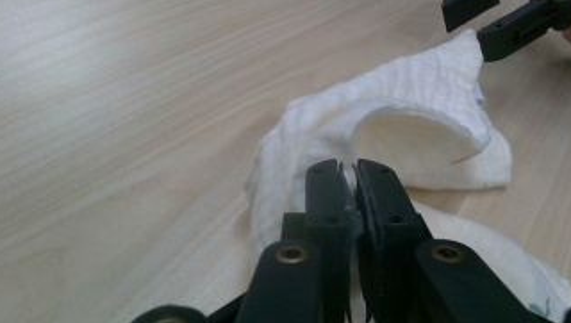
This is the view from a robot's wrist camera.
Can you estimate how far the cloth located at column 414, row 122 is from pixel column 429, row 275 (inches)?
About 4.0 inches.
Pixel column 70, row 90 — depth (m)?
About 0.200 metres.
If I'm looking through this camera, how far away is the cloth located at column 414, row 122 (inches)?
About 6.1 inches.
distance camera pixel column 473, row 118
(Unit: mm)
About 168 millimetres.
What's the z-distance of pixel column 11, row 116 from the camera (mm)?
About 185 millimetres.
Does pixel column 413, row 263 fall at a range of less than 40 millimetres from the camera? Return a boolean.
False
